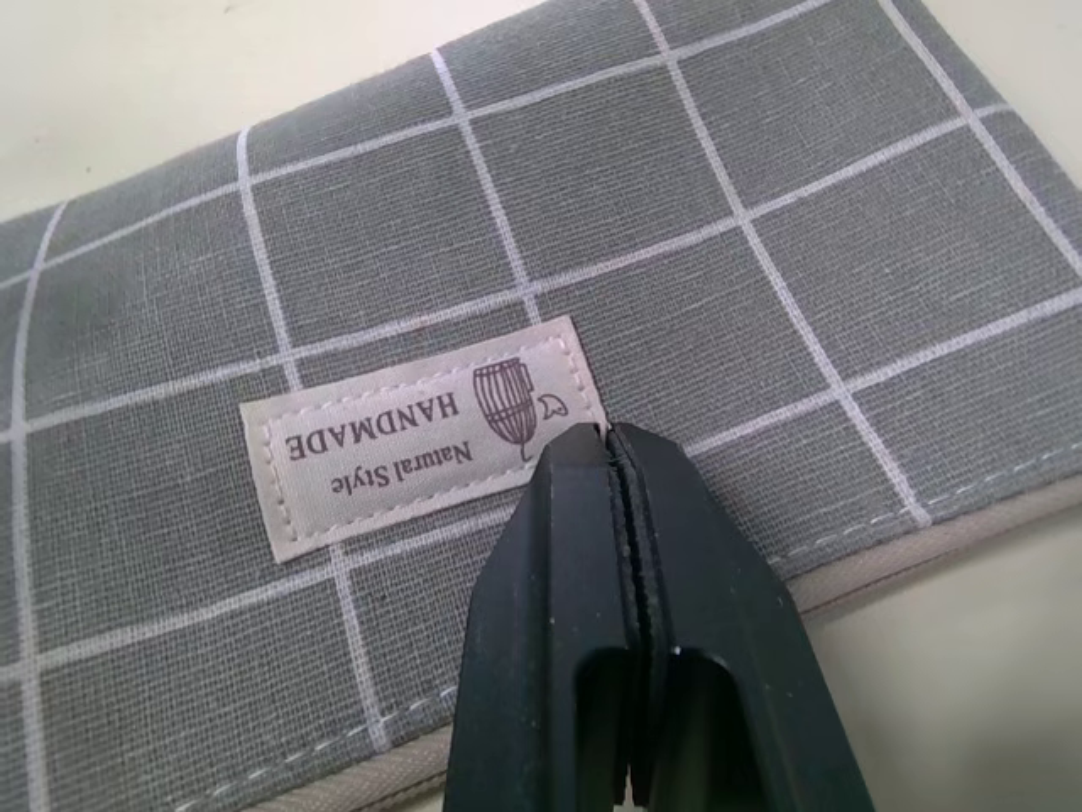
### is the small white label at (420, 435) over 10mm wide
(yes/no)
yes

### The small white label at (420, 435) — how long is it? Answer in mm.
55mm

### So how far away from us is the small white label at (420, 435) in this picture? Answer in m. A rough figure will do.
0.11m

